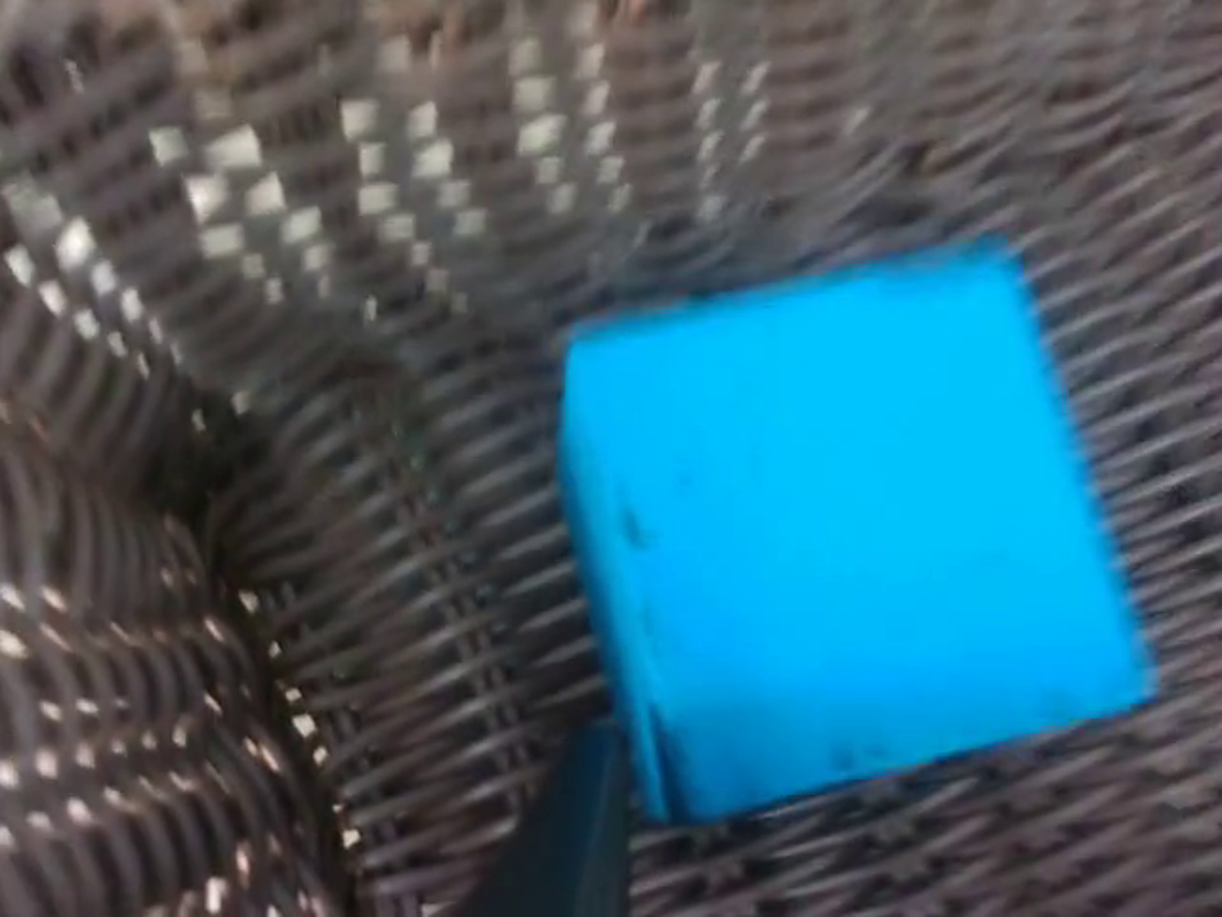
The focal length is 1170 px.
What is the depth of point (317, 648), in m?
0.167
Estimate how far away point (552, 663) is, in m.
0.168
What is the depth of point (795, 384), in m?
0.124
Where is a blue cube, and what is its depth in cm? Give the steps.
Location: (850, 568)
Opposite edges: (776, 286), (904, 766)
Size in the image = √((904 − 776)² + (766 − 286)²) = 497 px
Physical size ≈ 5.2 cm
Depth = focal length × physical size / size in the image = 1170 × 5.2 / 497 = 12.2 cm
